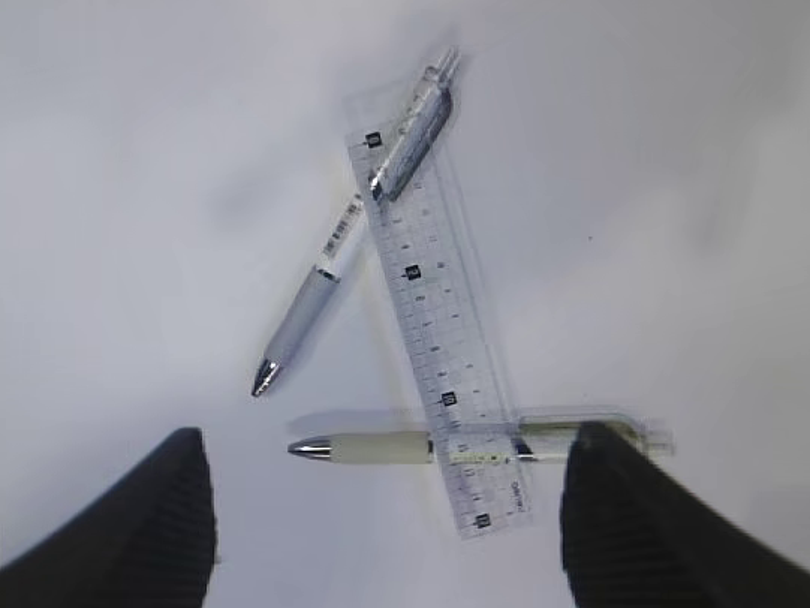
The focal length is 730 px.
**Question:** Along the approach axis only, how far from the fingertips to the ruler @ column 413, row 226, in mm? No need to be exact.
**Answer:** 156

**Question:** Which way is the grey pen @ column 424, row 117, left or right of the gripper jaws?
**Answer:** right

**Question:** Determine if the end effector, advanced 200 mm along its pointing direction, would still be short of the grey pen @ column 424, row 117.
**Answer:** no

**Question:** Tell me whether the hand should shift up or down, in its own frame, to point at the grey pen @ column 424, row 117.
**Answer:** up

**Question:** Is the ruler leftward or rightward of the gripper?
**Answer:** right

